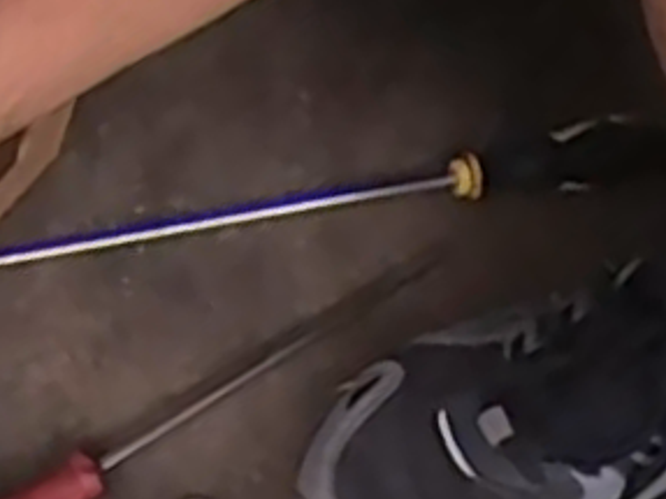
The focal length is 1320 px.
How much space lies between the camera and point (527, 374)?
1.699 ft

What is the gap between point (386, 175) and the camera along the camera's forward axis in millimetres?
660

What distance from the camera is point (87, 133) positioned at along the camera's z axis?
0.640 m

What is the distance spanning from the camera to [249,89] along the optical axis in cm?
68.5

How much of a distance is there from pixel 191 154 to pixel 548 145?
169mm

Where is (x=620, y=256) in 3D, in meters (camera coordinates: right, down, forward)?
(0.134, 0.004, 0.672)

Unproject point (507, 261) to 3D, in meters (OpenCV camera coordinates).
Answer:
(0.079, 0.006, 0.652)

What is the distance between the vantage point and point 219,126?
67.0 cm

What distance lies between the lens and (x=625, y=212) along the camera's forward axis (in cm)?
67.0

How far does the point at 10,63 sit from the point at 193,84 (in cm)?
19.9

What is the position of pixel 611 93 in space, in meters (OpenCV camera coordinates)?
(0.128, -0.073, 0.666)

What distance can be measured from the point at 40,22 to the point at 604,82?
0.303 meters

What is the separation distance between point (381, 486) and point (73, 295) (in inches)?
6.71

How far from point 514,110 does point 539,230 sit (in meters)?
0.063

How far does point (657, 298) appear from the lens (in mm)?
496

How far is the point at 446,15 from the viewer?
27.46 inches

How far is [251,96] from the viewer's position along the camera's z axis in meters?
0.686
